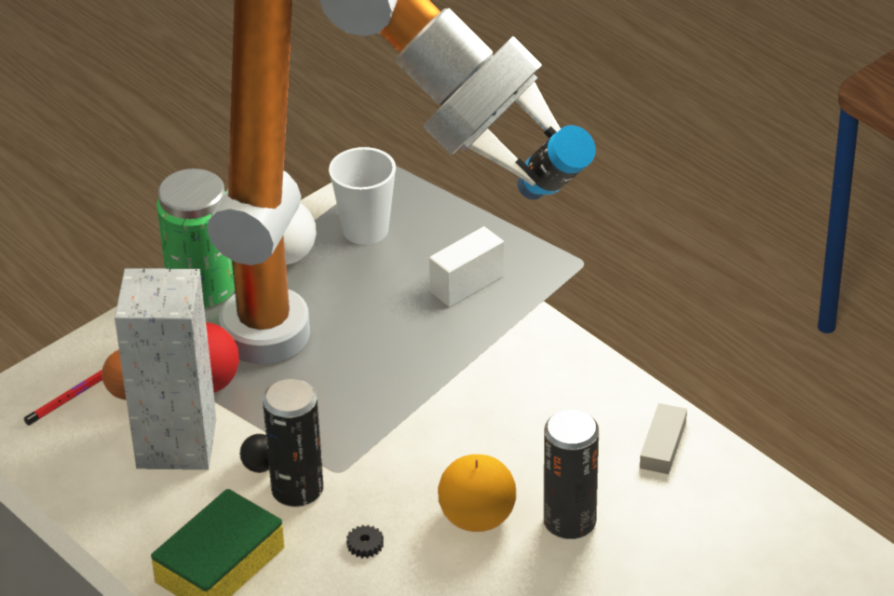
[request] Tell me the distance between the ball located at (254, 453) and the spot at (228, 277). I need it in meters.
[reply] about 0.27 m
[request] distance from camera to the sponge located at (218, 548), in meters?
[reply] about 2.45 m
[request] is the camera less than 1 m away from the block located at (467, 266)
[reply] no
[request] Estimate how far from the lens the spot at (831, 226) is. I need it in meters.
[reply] about 3.81 m
